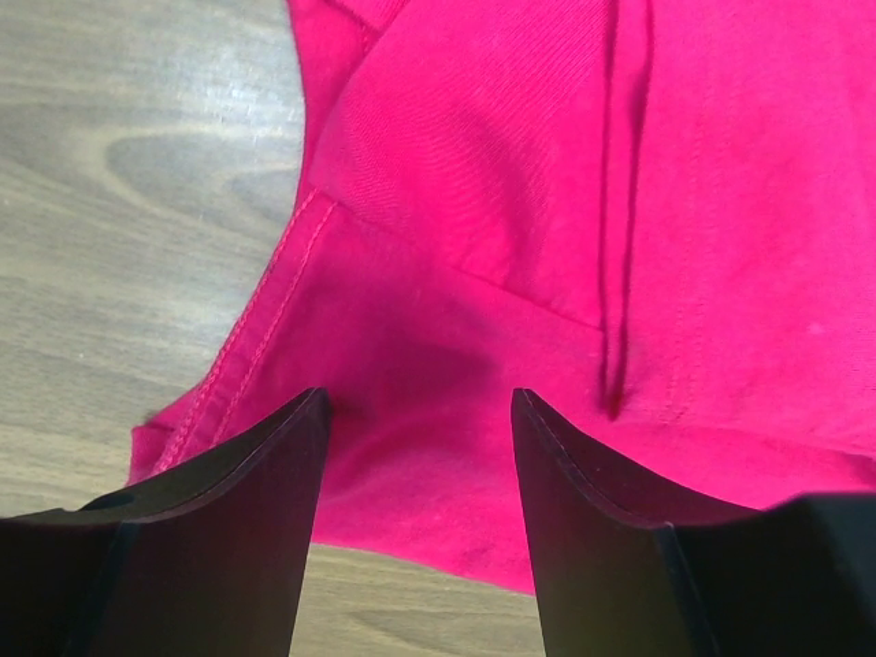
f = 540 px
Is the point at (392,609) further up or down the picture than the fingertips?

down

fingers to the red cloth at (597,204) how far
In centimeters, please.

around 7.1 centimeters

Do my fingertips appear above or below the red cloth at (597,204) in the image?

below

